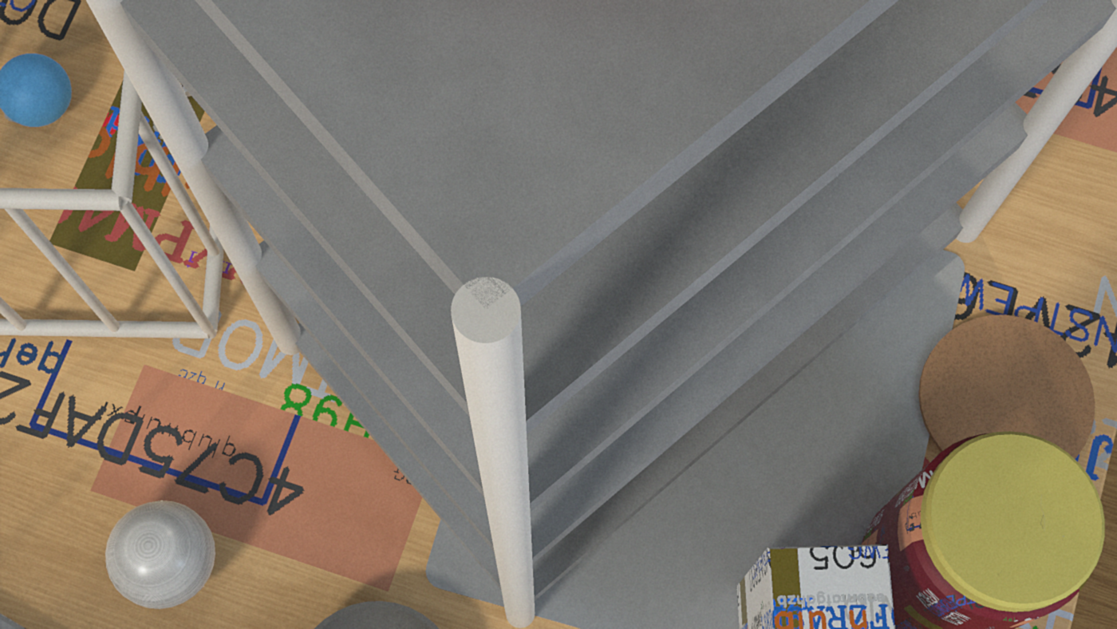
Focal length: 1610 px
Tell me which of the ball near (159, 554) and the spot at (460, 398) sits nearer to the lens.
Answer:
the spot at (460, 398)
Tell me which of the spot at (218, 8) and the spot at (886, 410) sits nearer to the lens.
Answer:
the spot at (218, 8)
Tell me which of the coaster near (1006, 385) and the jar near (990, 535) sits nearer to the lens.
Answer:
the jar
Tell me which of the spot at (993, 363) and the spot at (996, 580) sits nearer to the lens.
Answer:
the spot at (996, 580)
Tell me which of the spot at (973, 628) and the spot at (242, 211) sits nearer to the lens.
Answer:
the spot at (242, 211)
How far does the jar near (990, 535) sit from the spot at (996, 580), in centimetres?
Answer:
approx. 2.1 cm
